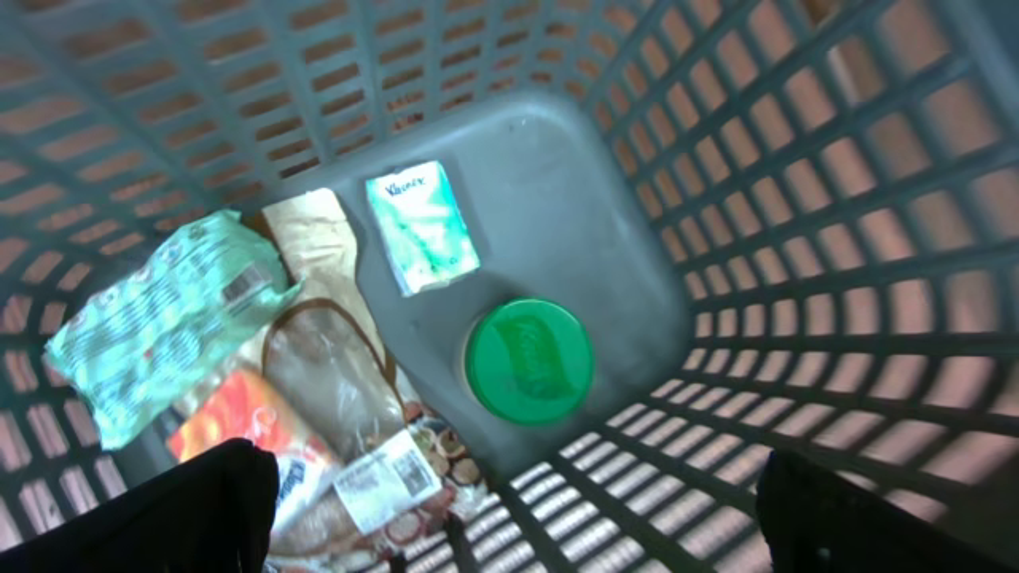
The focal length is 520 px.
> To set a cup at the far left of the pair in the image, next to which object should it go, the mint-green packet near (425, 237) or the teal wipes pack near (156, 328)?
the teal wipes pack
> Held up as a printed transparency and seen from its printed side, which side of the teal wipes pack would the mint-green packet near (425, 237) be on, left or right?
right
